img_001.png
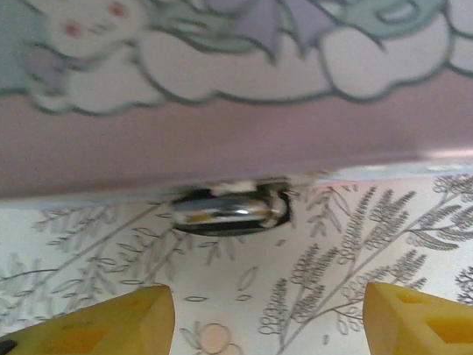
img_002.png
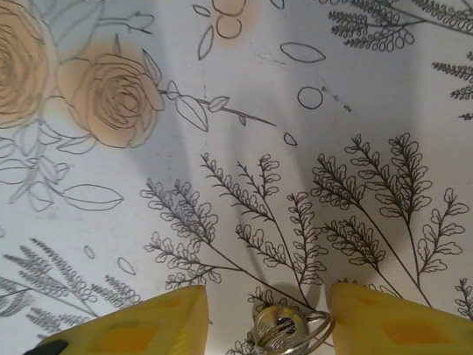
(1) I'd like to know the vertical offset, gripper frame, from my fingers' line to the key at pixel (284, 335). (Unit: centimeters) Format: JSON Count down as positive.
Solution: {"down_cm": 1.0}
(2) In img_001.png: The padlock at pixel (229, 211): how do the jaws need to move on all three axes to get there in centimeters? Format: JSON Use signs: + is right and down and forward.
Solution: {"right_cm": -0.9, "down_cm": -3.4, "forward_cm": -0.9}
